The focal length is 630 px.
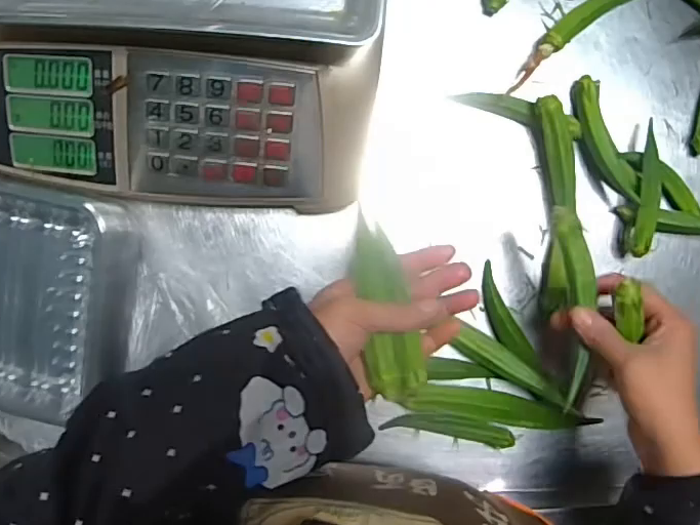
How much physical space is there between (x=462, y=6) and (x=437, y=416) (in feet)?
1.061

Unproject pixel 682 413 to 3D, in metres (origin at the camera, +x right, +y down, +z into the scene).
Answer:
(0.204, 0.099, 0.347)

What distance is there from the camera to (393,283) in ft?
1.274

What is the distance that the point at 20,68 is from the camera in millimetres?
389

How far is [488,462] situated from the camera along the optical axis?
0.478m

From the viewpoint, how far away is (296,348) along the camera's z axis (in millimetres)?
323

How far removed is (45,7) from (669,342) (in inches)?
17.99

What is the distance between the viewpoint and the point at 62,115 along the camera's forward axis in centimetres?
41.1

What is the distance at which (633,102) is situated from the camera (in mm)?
481

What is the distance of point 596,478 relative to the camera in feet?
1.581

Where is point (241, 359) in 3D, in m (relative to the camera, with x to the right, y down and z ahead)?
(-0.055, 0.050, 0.315)

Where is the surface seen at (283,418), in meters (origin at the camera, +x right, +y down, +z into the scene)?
(-0.034, 0.080, 0.315)

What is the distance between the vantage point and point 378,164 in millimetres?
493

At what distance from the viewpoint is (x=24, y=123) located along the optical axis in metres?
0.412
